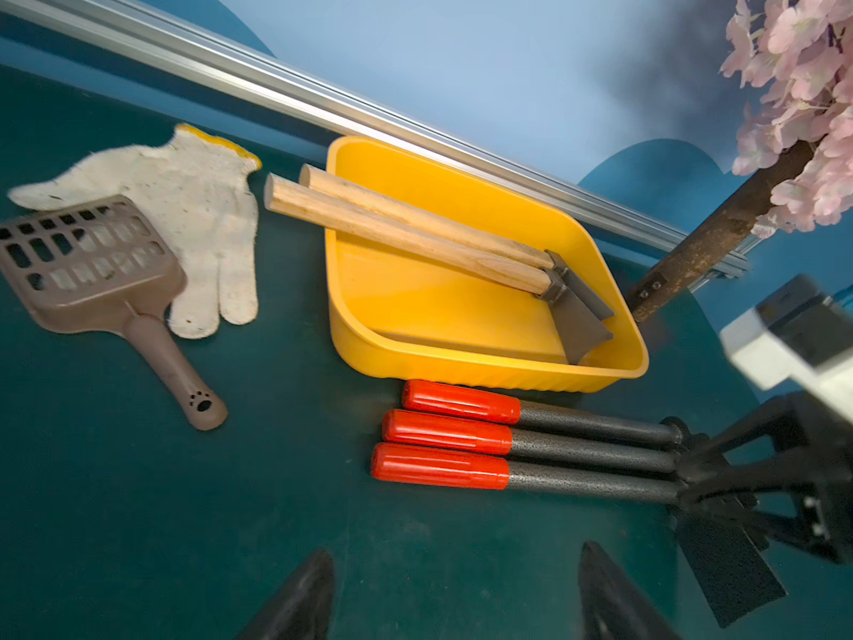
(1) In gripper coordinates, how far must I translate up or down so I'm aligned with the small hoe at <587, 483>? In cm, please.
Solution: down 16.4 cm
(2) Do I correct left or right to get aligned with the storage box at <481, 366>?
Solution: right
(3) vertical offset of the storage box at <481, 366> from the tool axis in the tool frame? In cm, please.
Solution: down 5.9 cm
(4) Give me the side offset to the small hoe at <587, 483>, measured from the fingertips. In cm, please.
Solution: right 12.2 cm
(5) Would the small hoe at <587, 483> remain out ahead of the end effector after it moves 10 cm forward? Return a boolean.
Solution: true
